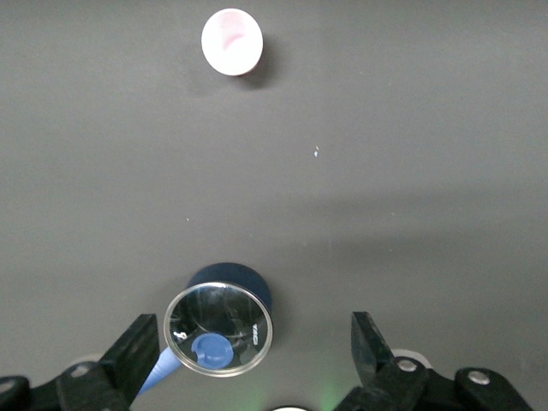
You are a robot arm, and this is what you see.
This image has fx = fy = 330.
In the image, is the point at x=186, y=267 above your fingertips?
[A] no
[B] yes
B
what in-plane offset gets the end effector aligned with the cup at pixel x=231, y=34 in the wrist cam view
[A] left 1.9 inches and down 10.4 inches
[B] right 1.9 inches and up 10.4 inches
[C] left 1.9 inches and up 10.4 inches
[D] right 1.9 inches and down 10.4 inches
C
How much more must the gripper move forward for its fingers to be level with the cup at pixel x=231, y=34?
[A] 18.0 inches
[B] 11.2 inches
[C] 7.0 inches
B
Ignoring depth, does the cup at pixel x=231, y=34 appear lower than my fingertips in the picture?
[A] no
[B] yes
A
